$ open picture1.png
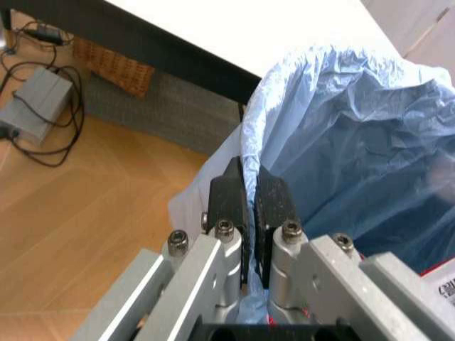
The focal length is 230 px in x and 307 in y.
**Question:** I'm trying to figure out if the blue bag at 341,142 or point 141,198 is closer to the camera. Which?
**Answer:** blue bag at 341,142

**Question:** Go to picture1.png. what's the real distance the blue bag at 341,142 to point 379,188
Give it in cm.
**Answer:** 5.5

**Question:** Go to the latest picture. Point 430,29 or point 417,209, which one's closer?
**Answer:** point 417,209

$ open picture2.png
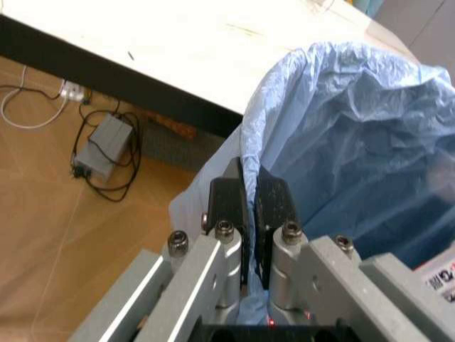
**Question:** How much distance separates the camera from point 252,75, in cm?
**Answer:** 29.0

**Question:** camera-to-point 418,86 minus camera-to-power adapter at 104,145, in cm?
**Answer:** -80.1

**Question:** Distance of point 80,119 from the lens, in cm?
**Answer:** 103.3

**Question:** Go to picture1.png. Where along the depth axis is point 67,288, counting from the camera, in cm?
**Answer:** 67.9

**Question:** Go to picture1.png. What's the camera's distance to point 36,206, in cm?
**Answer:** 73.0

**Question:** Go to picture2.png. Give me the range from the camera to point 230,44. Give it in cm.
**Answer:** 30.1

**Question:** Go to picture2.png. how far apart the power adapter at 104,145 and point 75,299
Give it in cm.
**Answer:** 45.7

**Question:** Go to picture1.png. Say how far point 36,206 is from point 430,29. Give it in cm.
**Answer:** 174.2

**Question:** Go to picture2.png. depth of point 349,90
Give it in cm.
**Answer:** 16.2

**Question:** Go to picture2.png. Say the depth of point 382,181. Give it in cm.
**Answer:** 20.3

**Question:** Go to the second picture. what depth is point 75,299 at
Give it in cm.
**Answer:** 71.6

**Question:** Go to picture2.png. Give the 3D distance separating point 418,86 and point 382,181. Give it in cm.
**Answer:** 6.7

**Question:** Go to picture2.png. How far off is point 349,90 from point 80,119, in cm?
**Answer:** 115.4

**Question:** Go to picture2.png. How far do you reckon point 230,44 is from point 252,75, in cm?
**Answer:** 4.6

